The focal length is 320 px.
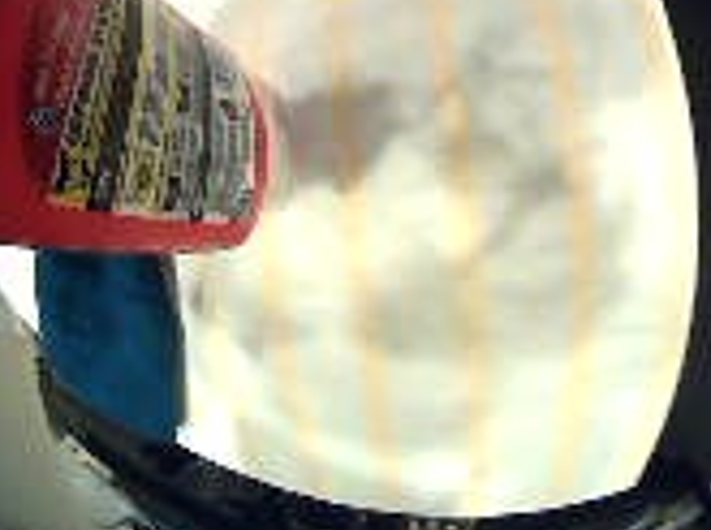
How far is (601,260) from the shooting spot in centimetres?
16.5

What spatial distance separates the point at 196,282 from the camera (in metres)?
0.26

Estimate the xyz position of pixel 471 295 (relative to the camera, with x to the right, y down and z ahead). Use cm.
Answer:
(6.5, 2.1, 19.3)

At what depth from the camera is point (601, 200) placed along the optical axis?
0.15m

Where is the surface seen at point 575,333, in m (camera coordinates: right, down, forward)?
(0.125, 0.054, 0.183)

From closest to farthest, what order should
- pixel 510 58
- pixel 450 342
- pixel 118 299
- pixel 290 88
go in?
pixel 510 58 < pixel 290 88 < pixel 450 342 < pixel 118 299

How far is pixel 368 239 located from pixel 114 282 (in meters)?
0.19

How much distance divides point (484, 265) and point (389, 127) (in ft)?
0.31

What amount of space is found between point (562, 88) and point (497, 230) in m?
0.09

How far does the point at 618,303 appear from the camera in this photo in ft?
0.56

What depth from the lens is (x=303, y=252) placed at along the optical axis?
21.8 centimetres

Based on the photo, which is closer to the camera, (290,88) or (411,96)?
(411,96)

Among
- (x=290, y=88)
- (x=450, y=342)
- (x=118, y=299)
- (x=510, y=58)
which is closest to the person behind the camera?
(x=510, y=58)

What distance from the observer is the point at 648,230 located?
151 millimetres

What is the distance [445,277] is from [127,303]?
0.743ft

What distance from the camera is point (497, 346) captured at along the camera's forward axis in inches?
7.84

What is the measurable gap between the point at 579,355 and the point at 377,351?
0.404ft

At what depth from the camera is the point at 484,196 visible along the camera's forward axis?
6.74 inches

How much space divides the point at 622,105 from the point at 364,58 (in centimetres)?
15.6

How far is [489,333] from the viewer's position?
0.649 ft

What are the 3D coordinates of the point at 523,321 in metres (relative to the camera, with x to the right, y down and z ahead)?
(0.094, 0.040, 0.189)

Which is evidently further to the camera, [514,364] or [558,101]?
[514,364]

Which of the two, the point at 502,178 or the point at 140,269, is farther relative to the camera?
the point at 140,269
